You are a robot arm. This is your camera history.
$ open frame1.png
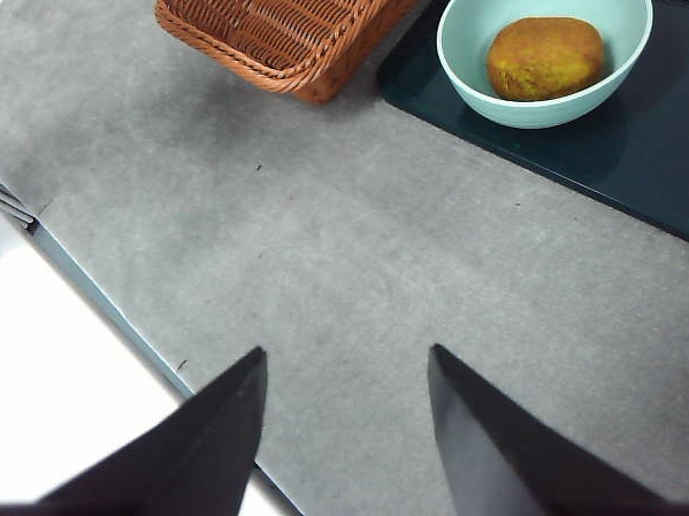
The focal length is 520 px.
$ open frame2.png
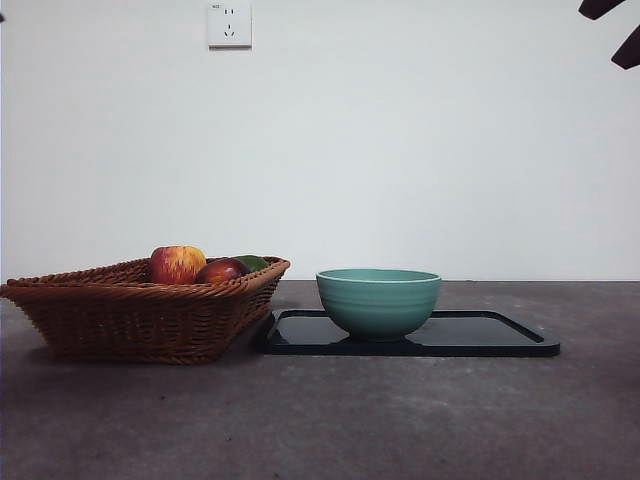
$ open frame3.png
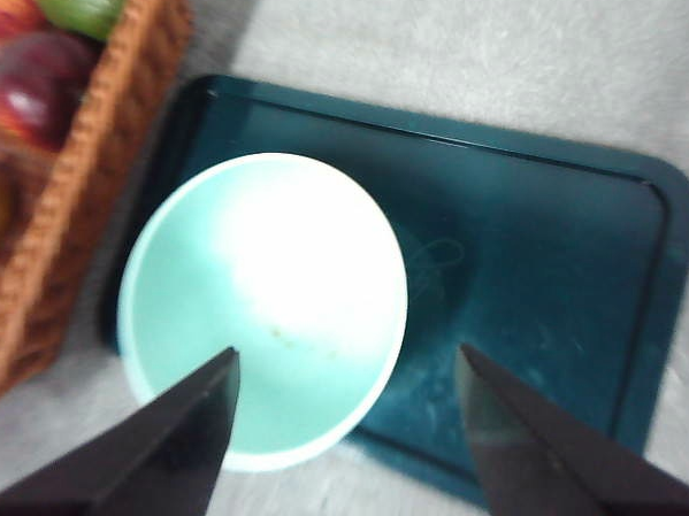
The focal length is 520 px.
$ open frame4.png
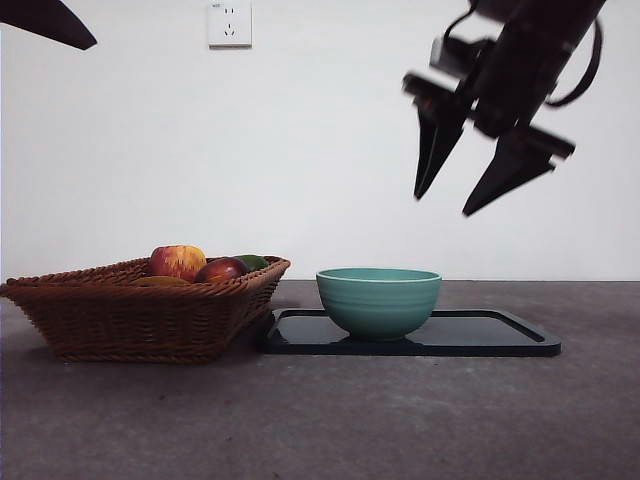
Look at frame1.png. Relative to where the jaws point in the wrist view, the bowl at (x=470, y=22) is 0.081 m up.
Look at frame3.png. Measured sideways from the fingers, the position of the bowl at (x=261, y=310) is 0.043 m left.
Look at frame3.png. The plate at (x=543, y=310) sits 0.134 m from the gripper's fingertips.
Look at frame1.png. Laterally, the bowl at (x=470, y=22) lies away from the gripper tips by 0.084 m right.
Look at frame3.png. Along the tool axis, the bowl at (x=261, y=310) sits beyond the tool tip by 0.125 m.
